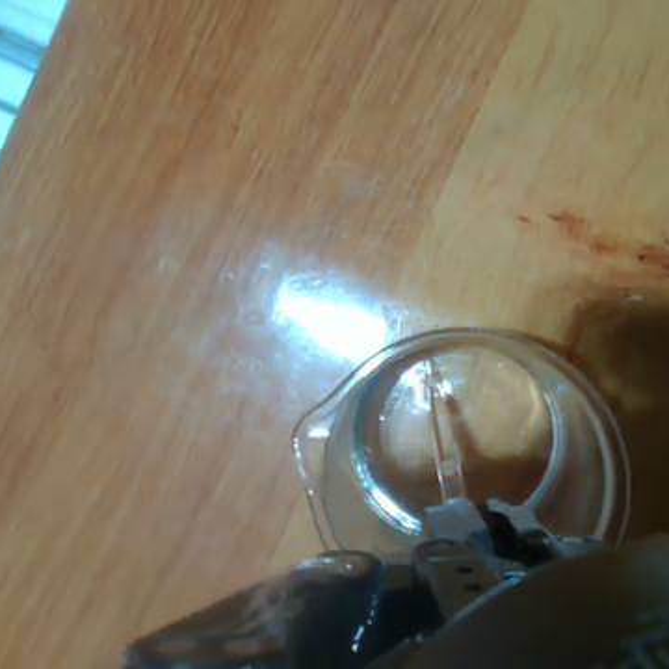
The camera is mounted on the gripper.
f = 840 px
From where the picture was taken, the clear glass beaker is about 313 mm away.
